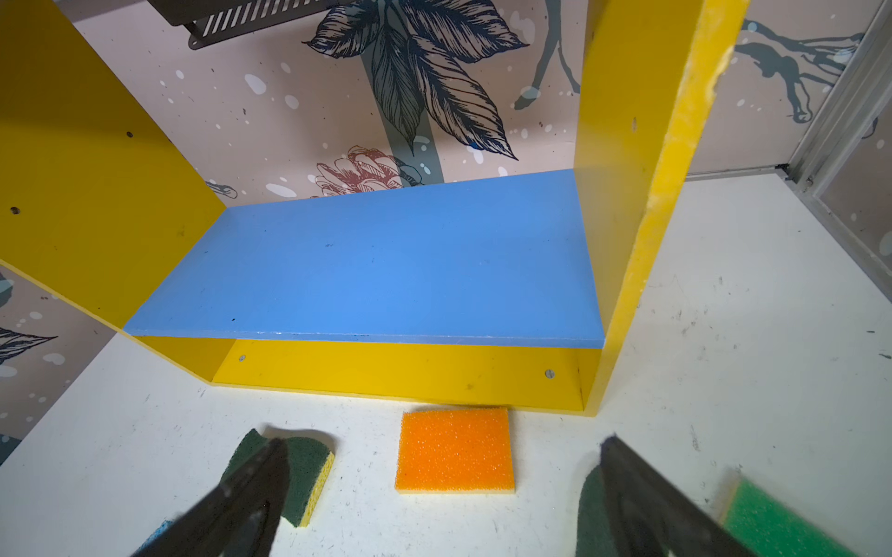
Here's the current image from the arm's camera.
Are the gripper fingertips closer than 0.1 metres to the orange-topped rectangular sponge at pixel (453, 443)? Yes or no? No
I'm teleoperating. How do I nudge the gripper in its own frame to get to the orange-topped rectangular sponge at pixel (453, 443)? 0.008 metres to the right, 0.195 metres down, 0.150 metres forward
